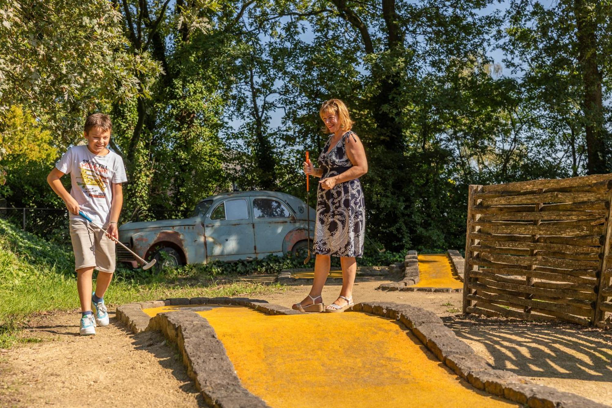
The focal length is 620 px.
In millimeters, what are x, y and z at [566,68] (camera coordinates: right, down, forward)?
(6427, -3344, 15172)

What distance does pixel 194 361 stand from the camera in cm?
423

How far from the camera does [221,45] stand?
15.3 m

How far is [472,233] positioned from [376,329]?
3078 millimetres

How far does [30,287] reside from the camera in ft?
32.2

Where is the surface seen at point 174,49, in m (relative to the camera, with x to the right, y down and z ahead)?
(-4.03, -4.74, 18.83)

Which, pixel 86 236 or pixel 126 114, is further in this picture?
pixel 126 114

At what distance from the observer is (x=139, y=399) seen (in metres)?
3.90

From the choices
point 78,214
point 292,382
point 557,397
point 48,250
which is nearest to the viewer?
point 557,397

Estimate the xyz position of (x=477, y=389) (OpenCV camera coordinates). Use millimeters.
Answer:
(1101, 1192, 3947)

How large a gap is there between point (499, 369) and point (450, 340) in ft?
1.44

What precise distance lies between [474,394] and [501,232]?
373 centimetres

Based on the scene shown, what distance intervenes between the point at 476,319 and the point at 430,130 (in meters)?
11.2

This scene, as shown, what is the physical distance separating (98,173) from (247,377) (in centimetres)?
275

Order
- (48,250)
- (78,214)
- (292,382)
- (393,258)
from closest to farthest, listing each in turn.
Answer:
(292,382) → (78,214) → (48,250) → (393,258)

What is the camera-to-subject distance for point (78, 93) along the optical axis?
952 cm

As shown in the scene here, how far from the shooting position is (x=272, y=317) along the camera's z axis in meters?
5.69

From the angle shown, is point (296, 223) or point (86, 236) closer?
point (86, 236)

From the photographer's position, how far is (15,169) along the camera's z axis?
56.2 feet

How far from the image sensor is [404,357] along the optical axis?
4637mm

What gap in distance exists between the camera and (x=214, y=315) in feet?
20.0

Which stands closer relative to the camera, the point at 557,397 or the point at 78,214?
the point at 557,397

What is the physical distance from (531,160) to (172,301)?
12.5 m
